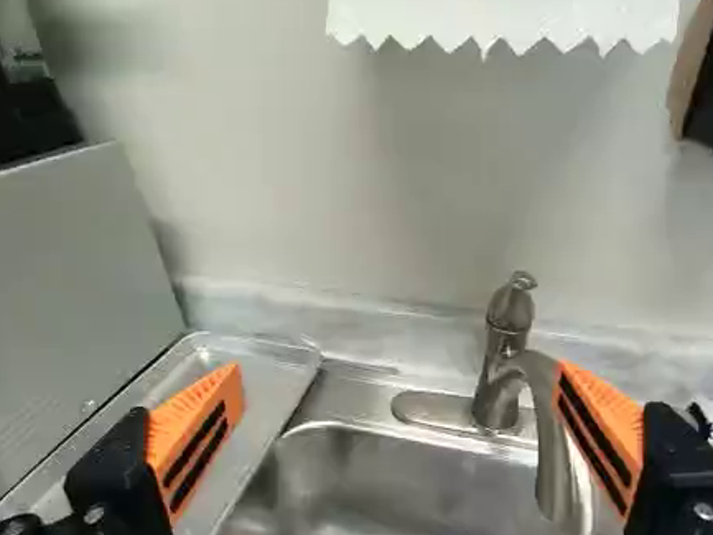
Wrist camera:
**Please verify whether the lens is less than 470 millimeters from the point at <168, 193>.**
no

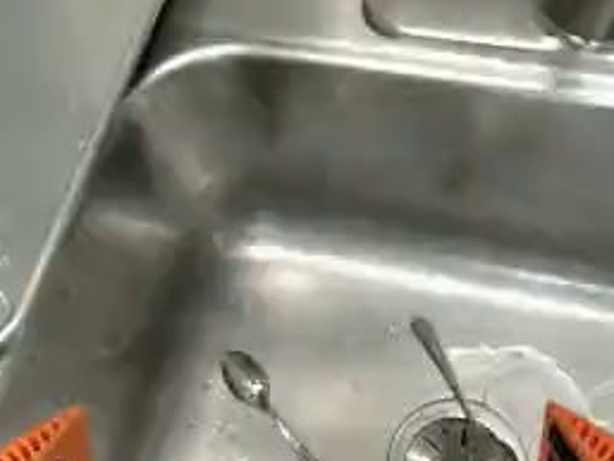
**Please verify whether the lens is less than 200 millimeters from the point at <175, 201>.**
no

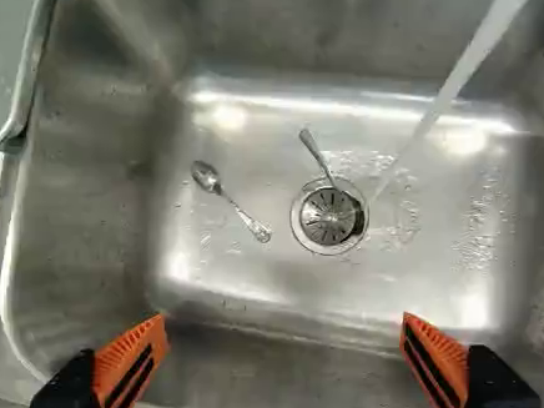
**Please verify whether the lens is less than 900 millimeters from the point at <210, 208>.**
yes

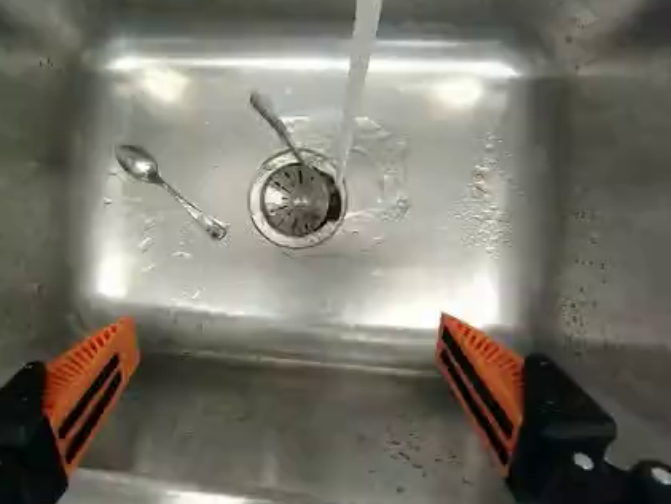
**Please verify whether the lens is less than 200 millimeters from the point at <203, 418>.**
no

